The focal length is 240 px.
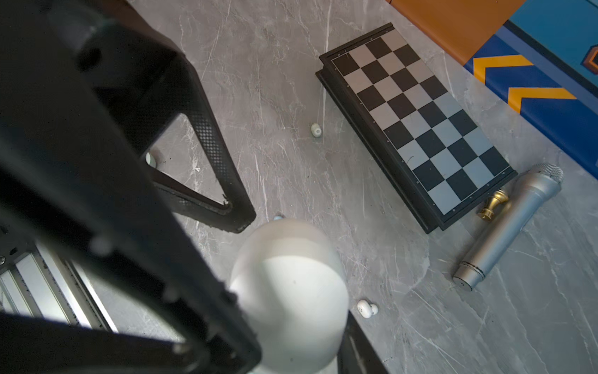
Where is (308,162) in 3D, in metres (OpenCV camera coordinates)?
(0.014, -0.036, 0.385)

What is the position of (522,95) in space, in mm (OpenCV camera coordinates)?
(417, -161, 467)

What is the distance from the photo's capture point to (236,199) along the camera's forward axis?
0.387 ft

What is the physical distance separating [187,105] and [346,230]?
0.986 feet

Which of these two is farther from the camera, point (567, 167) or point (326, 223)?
point (567, 167)

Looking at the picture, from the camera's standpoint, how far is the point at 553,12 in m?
0.377

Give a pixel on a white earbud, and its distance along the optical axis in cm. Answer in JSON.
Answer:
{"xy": [367, 308], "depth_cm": 32.1}

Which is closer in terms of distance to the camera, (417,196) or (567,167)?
(417,196)

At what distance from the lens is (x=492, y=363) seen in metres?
0.334

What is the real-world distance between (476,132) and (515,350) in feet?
0.967

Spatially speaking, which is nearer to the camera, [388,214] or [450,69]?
[388,214]

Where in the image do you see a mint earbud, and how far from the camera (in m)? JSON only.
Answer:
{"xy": [316, 130], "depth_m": 0.388}

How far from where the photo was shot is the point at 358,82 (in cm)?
39.5

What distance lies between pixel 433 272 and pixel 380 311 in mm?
97

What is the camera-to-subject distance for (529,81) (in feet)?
1.462

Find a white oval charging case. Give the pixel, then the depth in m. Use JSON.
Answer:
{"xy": [289, 299], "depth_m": 0.069}

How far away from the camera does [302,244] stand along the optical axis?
0.242 feet

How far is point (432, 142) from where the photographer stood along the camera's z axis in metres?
0.377

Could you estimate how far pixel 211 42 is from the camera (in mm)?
433

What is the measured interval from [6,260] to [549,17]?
84.1 centimetres
